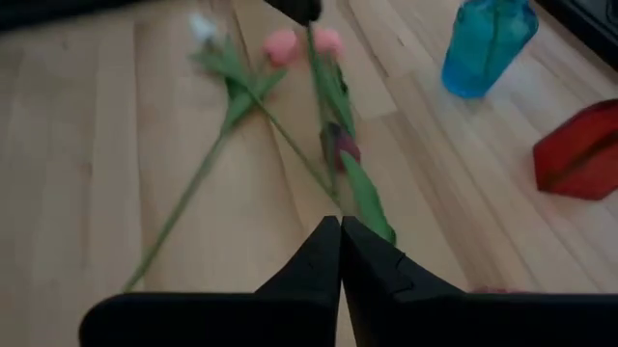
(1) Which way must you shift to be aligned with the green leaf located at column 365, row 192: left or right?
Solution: Right
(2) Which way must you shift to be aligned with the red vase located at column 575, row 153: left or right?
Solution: Right
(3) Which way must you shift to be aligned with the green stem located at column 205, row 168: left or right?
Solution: Left
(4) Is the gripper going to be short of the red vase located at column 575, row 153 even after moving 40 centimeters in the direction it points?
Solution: Nope
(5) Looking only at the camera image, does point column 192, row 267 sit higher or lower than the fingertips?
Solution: Lower
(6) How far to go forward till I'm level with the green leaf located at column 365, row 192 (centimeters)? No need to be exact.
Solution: 16 centimeters
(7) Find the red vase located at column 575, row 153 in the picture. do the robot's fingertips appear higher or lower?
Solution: Lower
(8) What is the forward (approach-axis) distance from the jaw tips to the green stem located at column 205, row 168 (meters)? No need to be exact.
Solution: 0.19 meters
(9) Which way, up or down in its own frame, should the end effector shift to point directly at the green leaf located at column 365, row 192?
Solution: Down
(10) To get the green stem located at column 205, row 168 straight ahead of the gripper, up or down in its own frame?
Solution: Down
